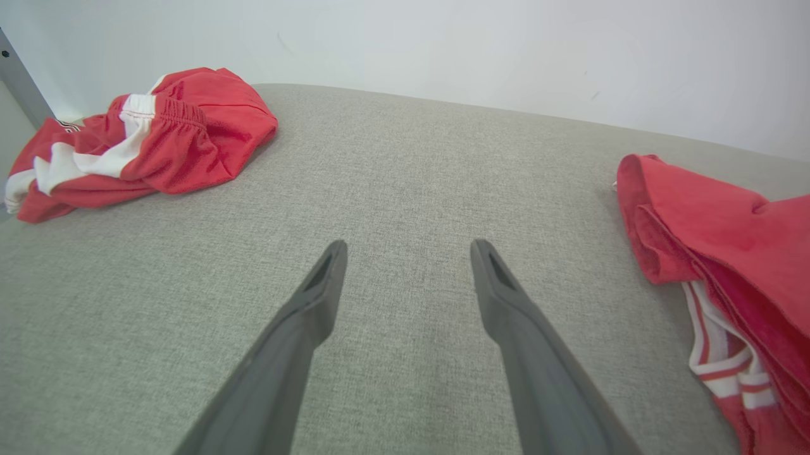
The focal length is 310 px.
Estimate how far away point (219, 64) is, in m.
0.59
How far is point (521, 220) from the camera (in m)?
0.22
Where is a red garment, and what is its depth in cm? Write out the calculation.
Location: (173, 141)
Endpoints: (125, 95), (148, 193)
Apparent size = sqrt((148 - 125)**2 + (193 - 95)**2) = 101 px
Real size ~ 6.6 cm
Depth = focal length * real size / apparent size = 310 * 6.6 / 101 = 20.3 cm
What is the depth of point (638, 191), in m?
0.21
